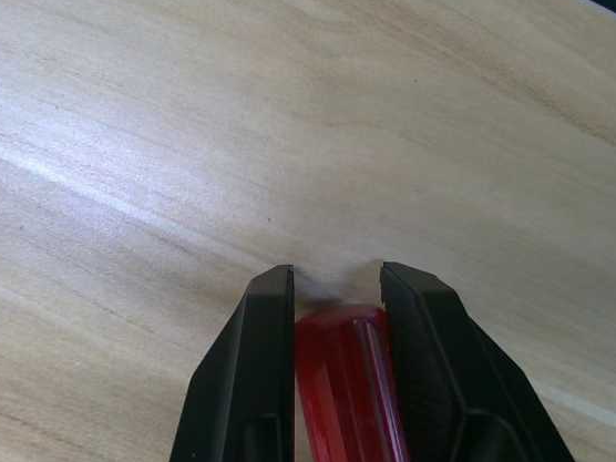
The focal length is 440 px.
Q: what is distance of pixel 61,199 to the camera
Measure in cm. Say it as you would aloud.
A: ten centimetres
Q: If I'm looking through this camera, how far away is the handle at pixel 350,396 (cm)? Say it as you would aloud.
A: nine centimetres
Q: So how far away from us is pixel 7,457 in this picture (cm)? Say it as you would aloud.
A: ten centimetres
Q: I need to know: is pixel 1,109 over 26 centimetres from the camera? Reply YES or NO.
A: NO
Q: Give an estimate of the distance between the handle at pixel 350,396 and pixel 325,182. Measure in cm. Say it as you would aloud.
A: five centimetres
Q: I want to know how far pixel 585,371 is from the camera. Measure in cm. Say it as you would aloud.
A: eleven centimetres
Q: How far away does pixel 550,192 sit from the point where this was shot (cm)? Say it as you would aloud.
A: eleven centimetres
